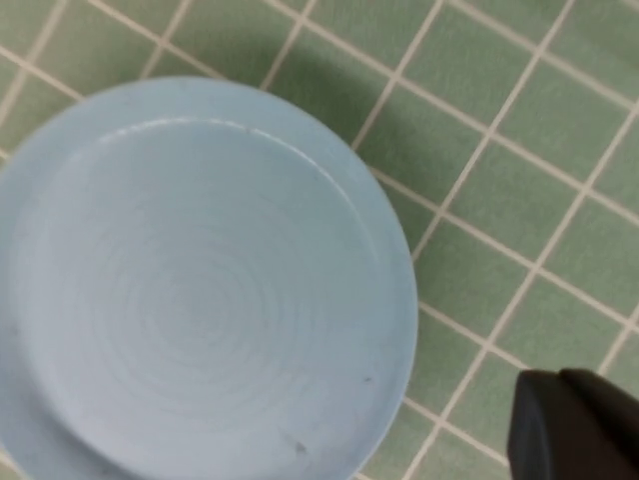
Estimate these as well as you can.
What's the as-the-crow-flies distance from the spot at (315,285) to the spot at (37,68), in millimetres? The distance is about 163 mm.
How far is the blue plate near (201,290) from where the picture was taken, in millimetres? Estimated at 272 mm.
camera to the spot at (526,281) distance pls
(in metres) It's roughly 0.276 m from the lens.
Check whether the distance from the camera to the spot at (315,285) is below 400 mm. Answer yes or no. Yes.
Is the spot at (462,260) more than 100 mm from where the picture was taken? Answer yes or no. Yes.
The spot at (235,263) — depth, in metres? Looks like 0.271 m.
